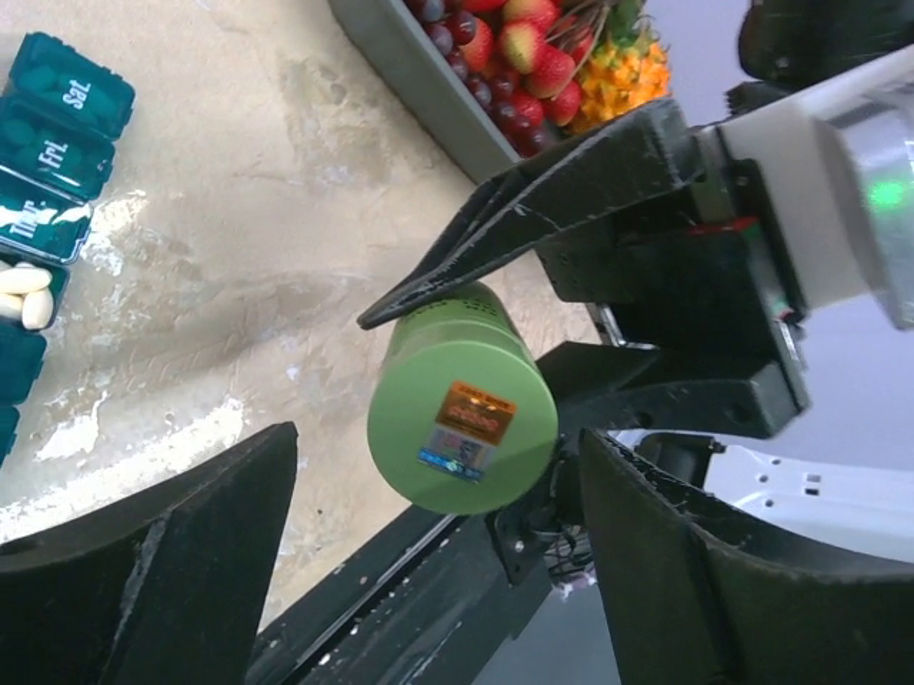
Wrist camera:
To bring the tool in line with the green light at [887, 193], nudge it right.
